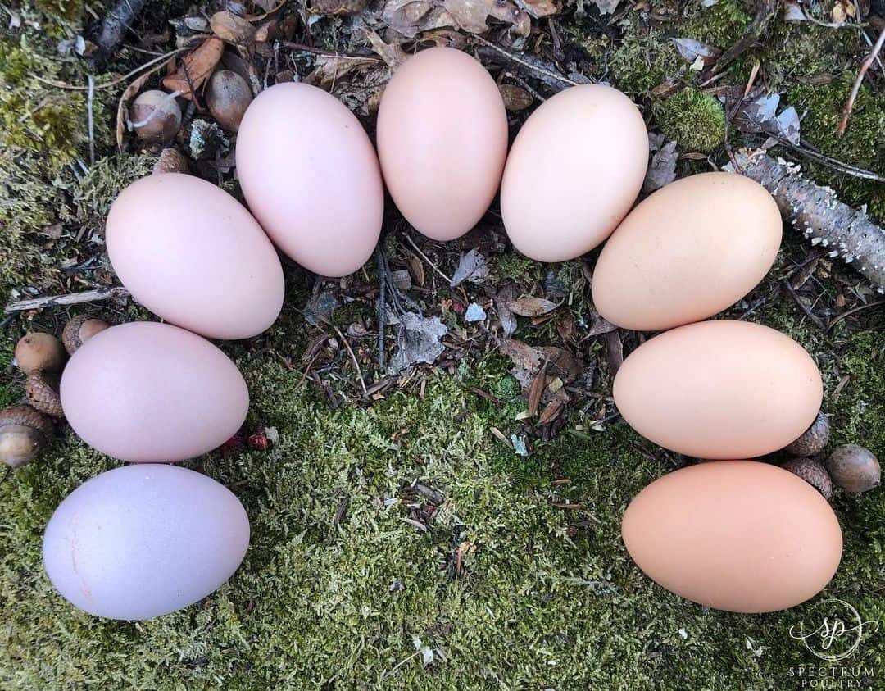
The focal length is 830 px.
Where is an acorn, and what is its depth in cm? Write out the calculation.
Pixel: (228, 98)
Opposite edges: (224, 70), (231, 131)
Size in the image = √((231 − 224)² + (131 − 70)²) = 61 px
True size ≈ 1.8 cm
Distance = focal length × true size / size in the image = 830 × 1.8 / 61 = 24.5 cm
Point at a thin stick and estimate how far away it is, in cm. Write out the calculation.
Pixel: (112, 80)
Opposite edges: (38, 80), (188, 48)
Size in the image = √((188 − 38)² + (80 − 48)²) = 153 px
True size ≈ 4.4 cm
Distance = focal length × true size / size in the image = 830 × 4.4 / 153 = 23.9 cm
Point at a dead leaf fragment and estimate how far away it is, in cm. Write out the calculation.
Pixel: (196, 67)
Opposite edges: (174, 90), (221, 40)
Size in the image = √((221 − 174)² + (90 − 40)²) = 69 px
True size ≈ 2.1 cm
Distance = focal length × true size / size in the image = 830 × 2.1 / 69 = 25.3 cm
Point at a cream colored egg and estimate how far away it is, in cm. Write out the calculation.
Pixel: (719, 389)
Opposite edges: (613, 389), (822, 389)
Size in the image = 822 − 613 = 209 px
True size ≈ 5.7 cm
Distance = focal length × true size / size in the image = 830 × 5.7 / 209 = 22.6 cm
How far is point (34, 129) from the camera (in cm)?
23.5
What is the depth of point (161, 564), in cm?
21.7
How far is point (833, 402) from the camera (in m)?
0.252
